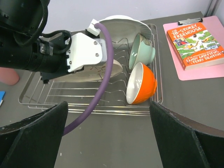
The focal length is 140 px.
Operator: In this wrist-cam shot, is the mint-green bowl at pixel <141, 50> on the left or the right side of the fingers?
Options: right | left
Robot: right
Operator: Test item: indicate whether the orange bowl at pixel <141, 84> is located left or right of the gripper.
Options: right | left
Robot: right
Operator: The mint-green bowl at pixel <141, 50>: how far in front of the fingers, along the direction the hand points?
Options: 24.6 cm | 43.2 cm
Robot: 24.6 cm
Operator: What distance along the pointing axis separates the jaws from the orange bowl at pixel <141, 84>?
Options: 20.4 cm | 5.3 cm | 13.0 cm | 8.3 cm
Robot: 13.0 cm
